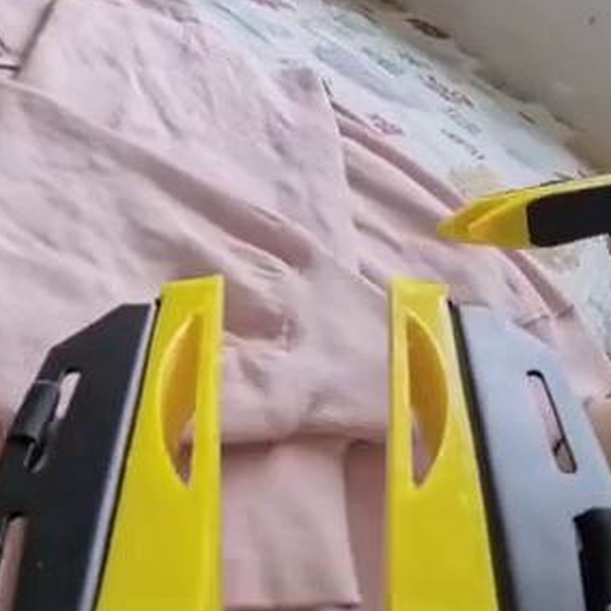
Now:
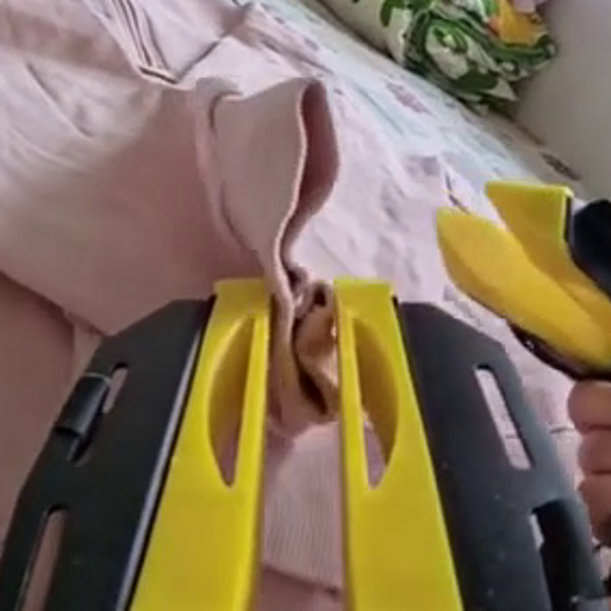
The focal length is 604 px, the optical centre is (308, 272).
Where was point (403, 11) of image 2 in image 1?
out of view
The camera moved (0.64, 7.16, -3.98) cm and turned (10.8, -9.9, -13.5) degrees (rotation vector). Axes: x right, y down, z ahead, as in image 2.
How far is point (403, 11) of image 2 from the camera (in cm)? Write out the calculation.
Same point in image 1: out of view, so can't triangulate
Depth ≈ 206.3 cm
